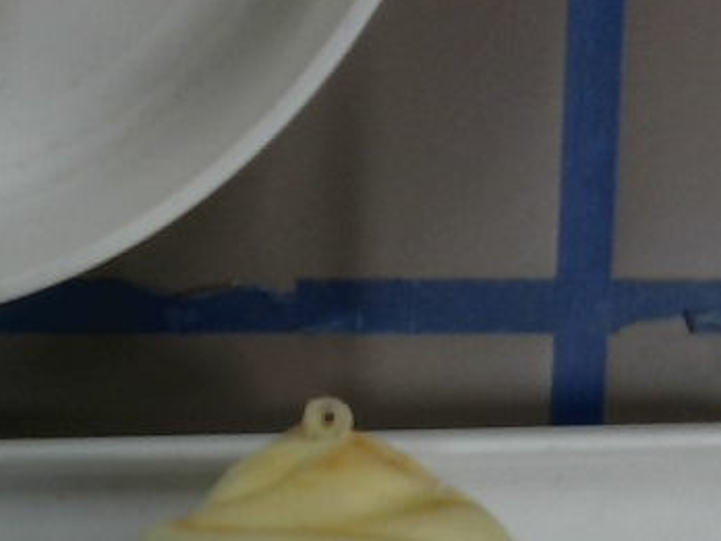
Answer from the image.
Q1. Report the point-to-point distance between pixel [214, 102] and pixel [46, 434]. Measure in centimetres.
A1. 7 cm

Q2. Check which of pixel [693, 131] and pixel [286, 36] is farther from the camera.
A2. Pixel [693, 131]

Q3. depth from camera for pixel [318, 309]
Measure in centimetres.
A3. 17 cm

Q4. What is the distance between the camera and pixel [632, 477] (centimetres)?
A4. 18 cm

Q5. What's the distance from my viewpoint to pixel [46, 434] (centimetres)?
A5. 17 cm

